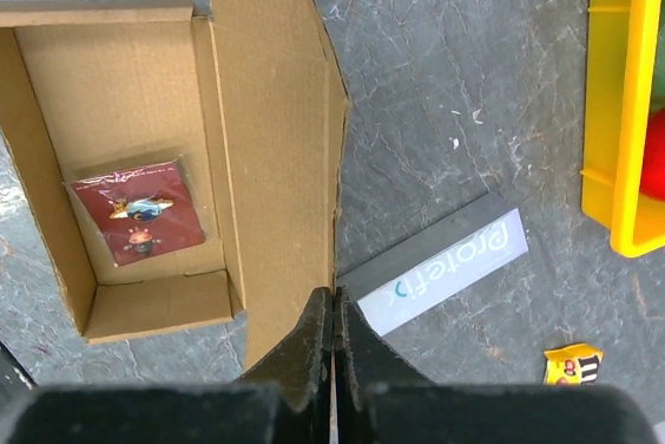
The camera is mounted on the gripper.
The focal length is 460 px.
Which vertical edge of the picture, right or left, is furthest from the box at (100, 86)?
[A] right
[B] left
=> A
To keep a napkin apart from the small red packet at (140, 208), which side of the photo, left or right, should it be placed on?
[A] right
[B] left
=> A
